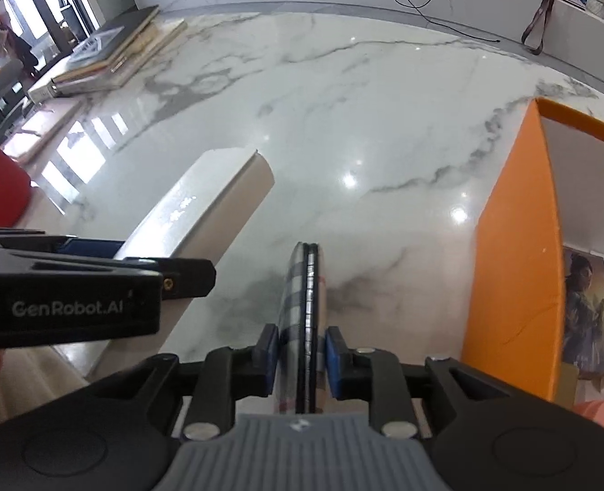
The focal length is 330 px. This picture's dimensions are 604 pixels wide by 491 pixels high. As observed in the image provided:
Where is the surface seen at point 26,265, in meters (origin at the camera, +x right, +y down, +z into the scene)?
(-0.072, 0.005, 0.066)

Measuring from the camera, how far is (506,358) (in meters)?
0.11

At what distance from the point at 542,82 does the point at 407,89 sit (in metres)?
0.21

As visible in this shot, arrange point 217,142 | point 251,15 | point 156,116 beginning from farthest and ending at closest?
point 251,15
point 156,116
point 217,142

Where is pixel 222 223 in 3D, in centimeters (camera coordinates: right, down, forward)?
(-4.1, -1.2, 17.1)

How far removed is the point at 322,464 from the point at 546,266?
10.3 centimetres

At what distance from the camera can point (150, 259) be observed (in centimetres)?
12.7

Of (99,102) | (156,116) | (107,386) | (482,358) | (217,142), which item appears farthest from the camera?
(99,102)

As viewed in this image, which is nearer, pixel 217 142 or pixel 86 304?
pixel 86 304

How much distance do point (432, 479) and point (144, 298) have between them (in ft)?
0.29

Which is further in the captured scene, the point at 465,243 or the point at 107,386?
the point at 465,243

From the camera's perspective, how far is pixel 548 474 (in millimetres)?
35

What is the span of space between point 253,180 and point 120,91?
39.2 cm

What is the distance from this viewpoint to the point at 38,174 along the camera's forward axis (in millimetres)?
353

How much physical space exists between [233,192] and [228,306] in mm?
86

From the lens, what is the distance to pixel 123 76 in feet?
1.39

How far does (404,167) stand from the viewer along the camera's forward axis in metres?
0.27

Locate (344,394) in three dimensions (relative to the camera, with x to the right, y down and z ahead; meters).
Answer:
(0.012, 0.041, 0.087)

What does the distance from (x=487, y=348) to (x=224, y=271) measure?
0.585 feet

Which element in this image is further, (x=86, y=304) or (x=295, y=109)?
(x=295, y=109)

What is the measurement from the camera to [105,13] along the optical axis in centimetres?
175.7

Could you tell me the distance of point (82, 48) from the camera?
0.45m

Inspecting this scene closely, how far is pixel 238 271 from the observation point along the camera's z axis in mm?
236
